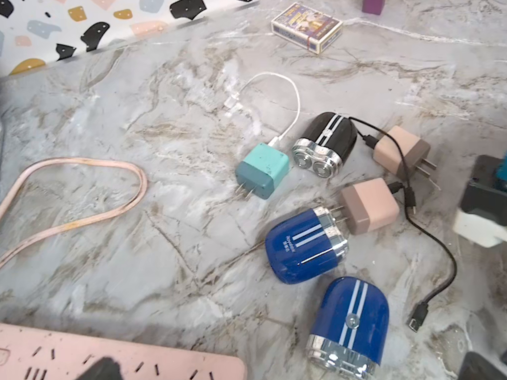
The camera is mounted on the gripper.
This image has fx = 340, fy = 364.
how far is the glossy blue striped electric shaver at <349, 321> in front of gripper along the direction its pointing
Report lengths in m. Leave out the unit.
0.124
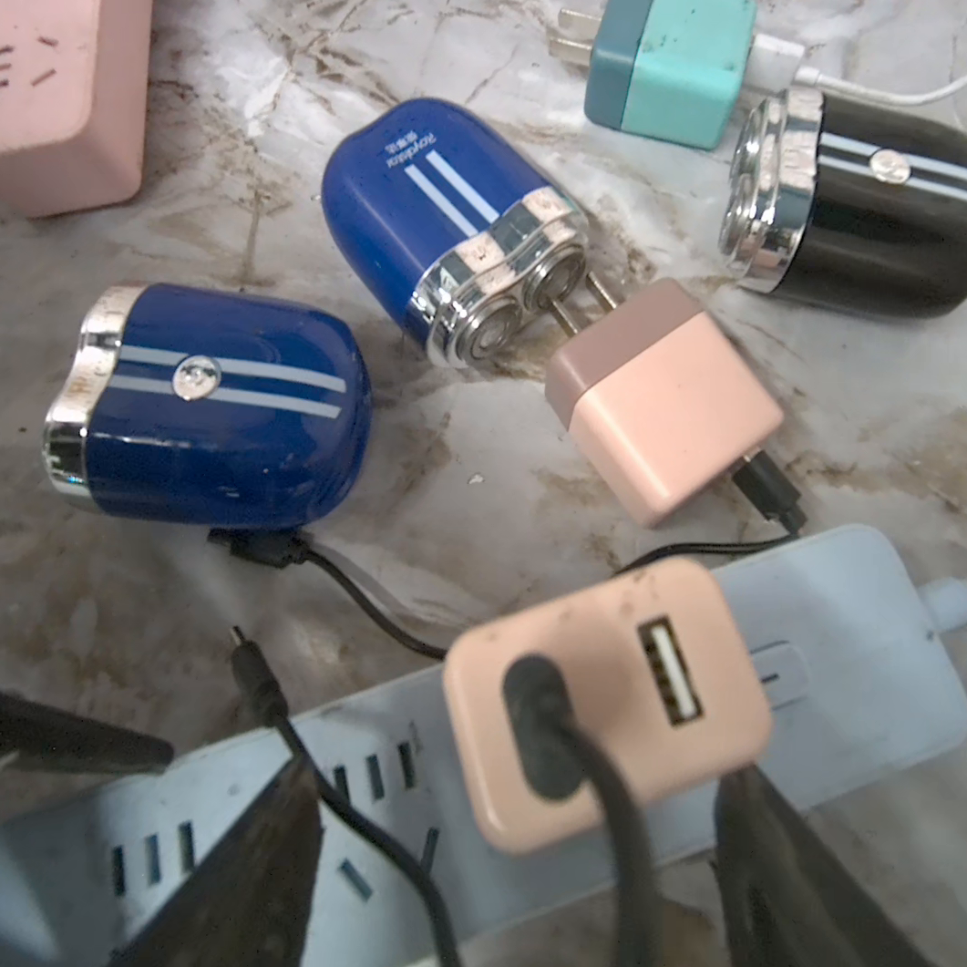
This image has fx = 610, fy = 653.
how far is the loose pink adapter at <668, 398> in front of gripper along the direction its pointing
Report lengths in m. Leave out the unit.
0.071
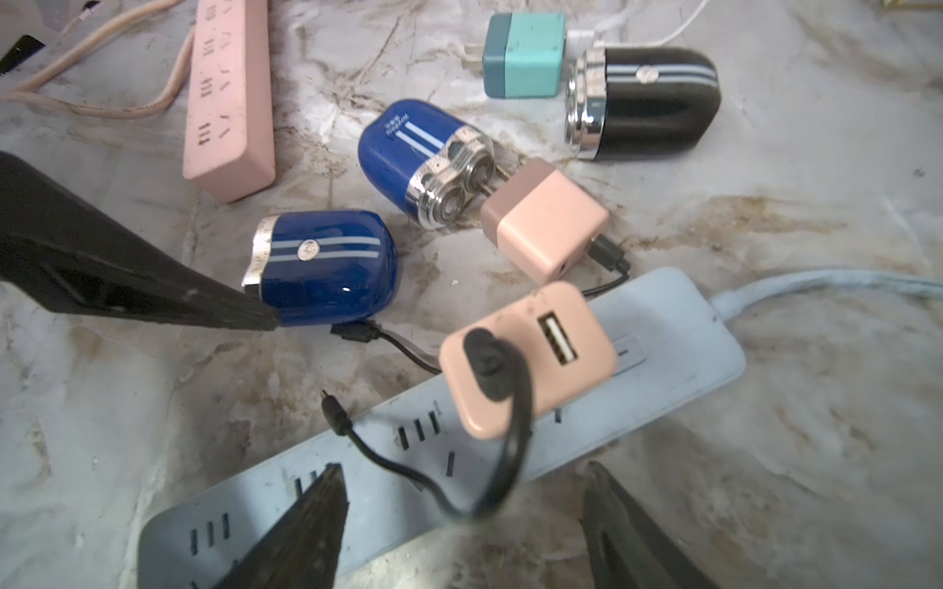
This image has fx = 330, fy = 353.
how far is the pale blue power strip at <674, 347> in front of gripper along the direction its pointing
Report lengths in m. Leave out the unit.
0.033
